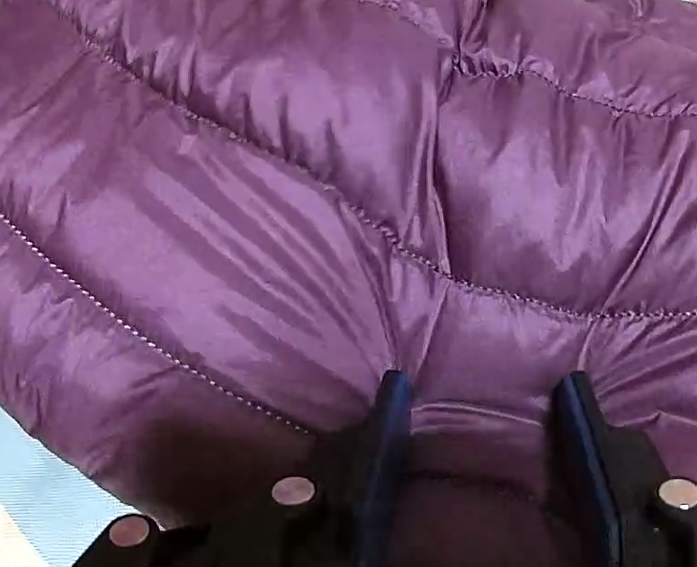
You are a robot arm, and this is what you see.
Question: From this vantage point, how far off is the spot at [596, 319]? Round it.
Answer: 4 inches

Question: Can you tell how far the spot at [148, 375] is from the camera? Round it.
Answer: 4 inches

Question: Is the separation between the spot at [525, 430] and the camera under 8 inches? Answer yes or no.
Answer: yes

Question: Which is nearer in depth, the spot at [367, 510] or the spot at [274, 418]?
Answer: the spot at [367, 510]

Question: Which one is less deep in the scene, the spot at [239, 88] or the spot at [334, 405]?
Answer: the spot at [334, 405]

